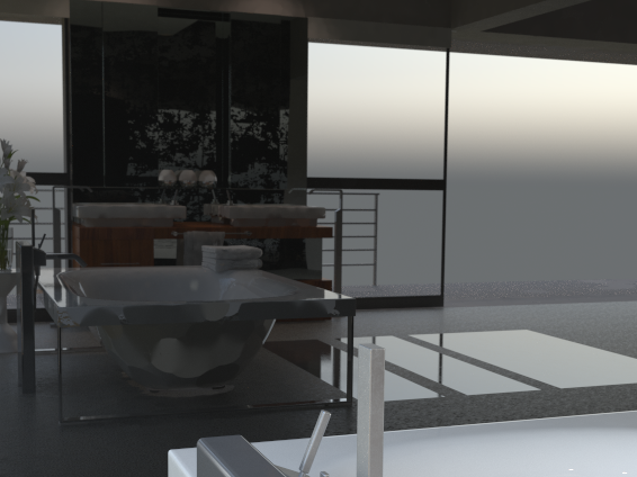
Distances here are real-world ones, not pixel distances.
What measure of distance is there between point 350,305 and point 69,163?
1011mm

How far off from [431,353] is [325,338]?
1.31 ft

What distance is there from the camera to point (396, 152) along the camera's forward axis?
3.36m

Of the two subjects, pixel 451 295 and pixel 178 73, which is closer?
pixel 178 73

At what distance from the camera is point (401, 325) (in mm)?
3401

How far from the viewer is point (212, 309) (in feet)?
10.4

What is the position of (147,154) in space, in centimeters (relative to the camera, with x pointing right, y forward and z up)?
(-52, 309, 25)

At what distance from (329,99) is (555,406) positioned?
1.41 metres

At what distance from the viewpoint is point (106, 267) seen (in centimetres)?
306

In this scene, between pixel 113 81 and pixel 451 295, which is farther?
pixel 451 295

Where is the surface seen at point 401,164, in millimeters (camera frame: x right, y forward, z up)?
(279, 3368, 247)

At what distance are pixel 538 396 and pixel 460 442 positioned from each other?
5.41 ft

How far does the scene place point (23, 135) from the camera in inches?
117

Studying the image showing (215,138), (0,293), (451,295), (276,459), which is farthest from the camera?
(451,295)

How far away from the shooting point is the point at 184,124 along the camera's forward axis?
312cm

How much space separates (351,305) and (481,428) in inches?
48.5

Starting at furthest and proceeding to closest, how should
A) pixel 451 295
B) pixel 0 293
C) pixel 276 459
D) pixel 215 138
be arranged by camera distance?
pixel 451 295 > pixel 215 138 > pixel 0 293 > pixel 276 459

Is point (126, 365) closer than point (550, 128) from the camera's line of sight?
Yes

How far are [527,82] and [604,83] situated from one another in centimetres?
32

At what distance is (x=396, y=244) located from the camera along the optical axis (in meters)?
3.38

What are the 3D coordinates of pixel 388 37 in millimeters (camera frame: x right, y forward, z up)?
(234, 3327, 662)

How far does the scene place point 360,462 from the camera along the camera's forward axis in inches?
36.2

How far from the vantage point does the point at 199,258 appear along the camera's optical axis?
10.4ft
